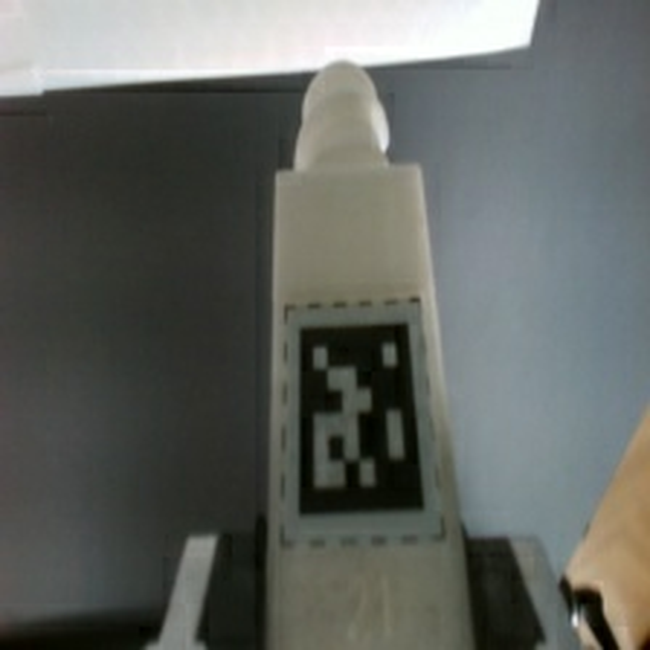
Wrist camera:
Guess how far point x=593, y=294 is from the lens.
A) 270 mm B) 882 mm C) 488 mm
A
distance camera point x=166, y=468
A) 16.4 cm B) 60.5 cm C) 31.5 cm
C
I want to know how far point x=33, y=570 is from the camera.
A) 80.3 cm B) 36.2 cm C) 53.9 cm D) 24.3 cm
B
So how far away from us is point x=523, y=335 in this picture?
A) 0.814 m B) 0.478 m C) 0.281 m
C
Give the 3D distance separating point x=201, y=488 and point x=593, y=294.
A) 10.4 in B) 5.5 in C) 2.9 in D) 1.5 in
A
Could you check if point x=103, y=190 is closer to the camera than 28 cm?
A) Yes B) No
A
